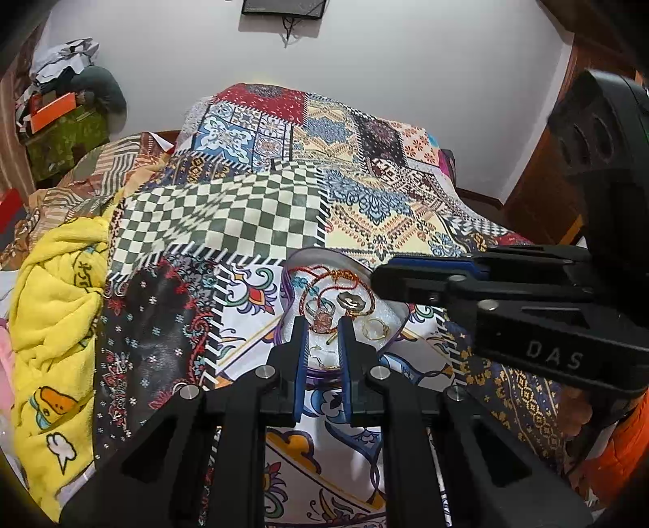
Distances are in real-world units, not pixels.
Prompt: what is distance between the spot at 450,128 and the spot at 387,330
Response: 1741 millimetres.

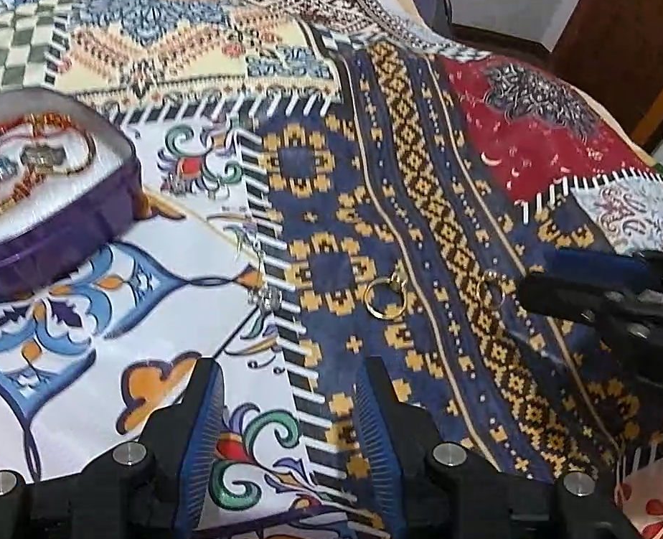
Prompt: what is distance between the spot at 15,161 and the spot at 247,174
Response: 116 millimetres.

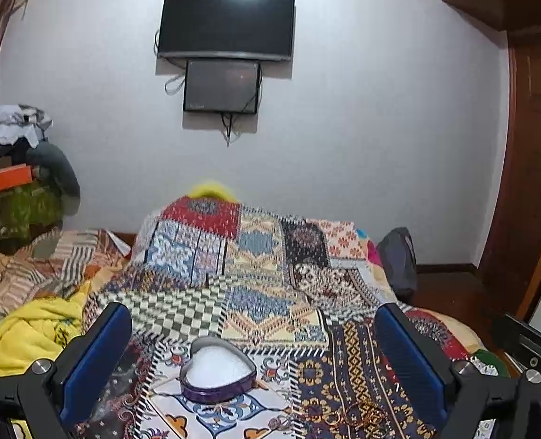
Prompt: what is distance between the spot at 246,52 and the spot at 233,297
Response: 1324 millimetres.

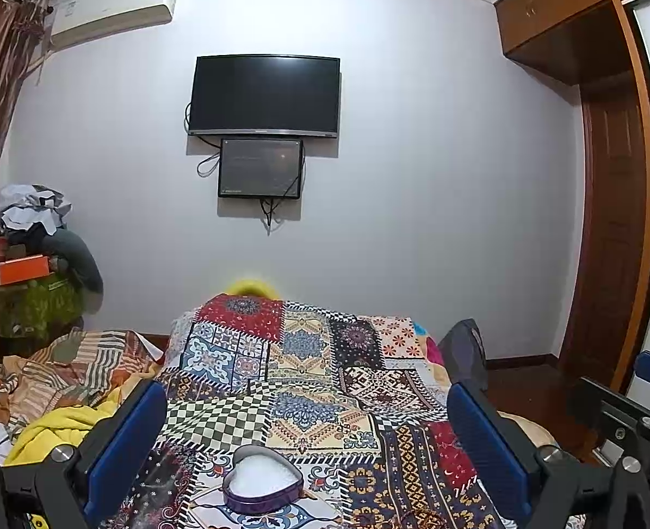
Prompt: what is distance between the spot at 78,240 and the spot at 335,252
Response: 1357 millimetres.

